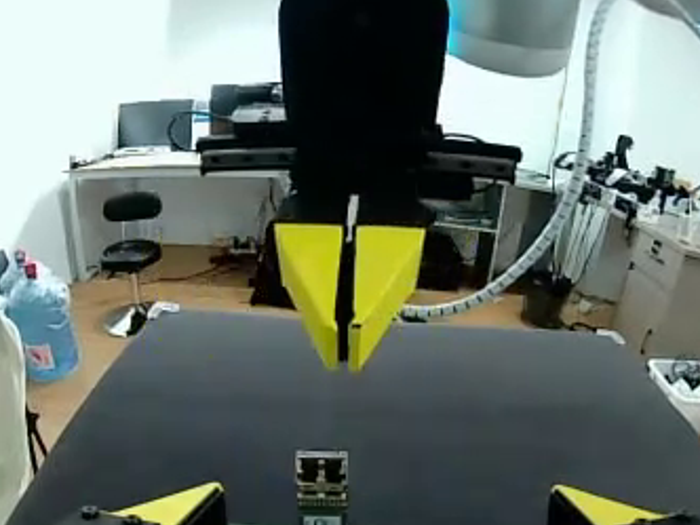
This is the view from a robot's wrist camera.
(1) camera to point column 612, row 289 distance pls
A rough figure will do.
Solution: 2.2m from the camera.
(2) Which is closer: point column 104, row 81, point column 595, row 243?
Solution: I'd say point column 595, row 243.
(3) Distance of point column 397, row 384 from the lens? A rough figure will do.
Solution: 0.5m or so.
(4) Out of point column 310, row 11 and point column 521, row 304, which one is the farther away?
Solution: point column 521, row 304
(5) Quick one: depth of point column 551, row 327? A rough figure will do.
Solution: Around 2.3m.
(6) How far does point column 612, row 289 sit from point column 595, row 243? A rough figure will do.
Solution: I'd say 0.3m.
